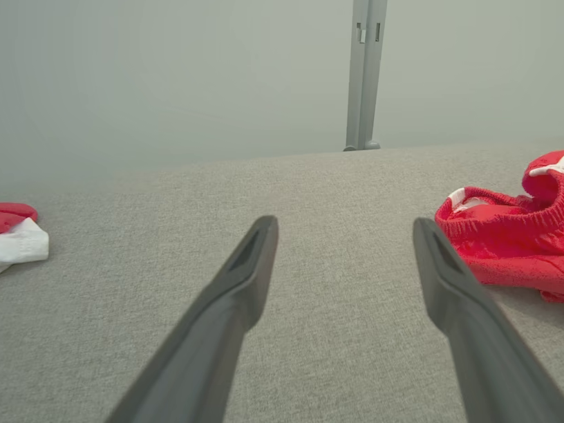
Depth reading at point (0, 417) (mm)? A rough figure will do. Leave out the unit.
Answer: 194
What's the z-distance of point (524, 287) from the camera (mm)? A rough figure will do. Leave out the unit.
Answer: 230
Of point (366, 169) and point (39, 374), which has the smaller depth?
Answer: point (39, 374)
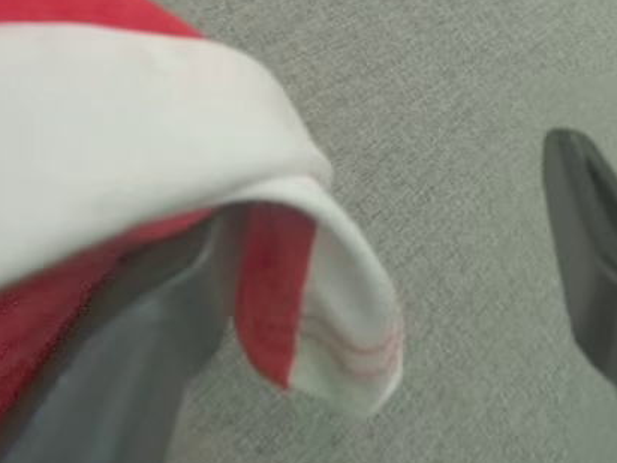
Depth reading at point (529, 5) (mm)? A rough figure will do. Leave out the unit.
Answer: 261
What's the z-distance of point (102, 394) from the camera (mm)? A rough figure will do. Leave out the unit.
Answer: 71
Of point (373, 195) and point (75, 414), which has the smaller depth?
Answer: point (75, 414)
